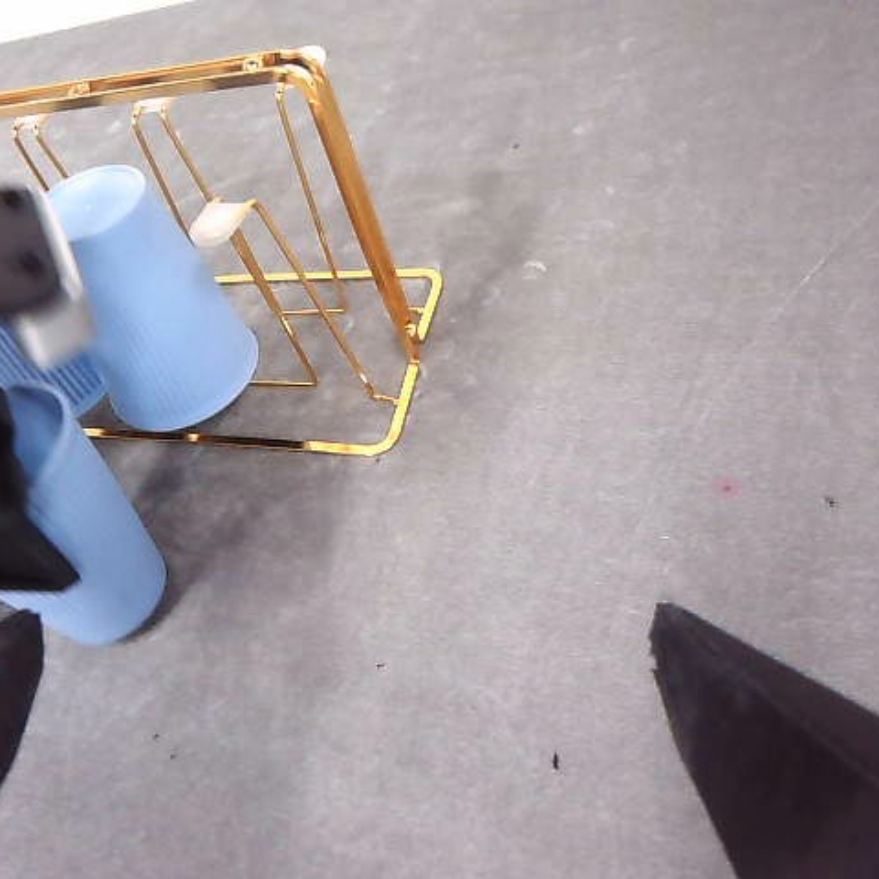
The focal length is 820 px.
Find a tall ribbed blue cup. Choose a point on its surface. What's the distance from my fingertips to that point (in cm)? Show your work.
Where the fingertips would meet: at (352, 635), depth ~ 12.3 cm
Tall ribbed blue cup: at (174, 347), depth ~ 38.3 cm
Forward = object depth - fingertip depth = 38.3 - 12.3 = 26.0 cm
Right of the fingertips ~ -8.0 cm
Down from the fingertips ~ -7.2 cm
Straight-line distance = sqrt(forward**2 + right**2 + down**2) = sqrt(26.0**2 + (-8.0)**2 + (-7.2)**2) = 28.1 cm
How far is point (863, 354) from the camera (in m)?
0.36
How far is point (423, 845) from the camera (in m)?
0.30
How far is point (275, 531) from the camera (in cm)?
40.5
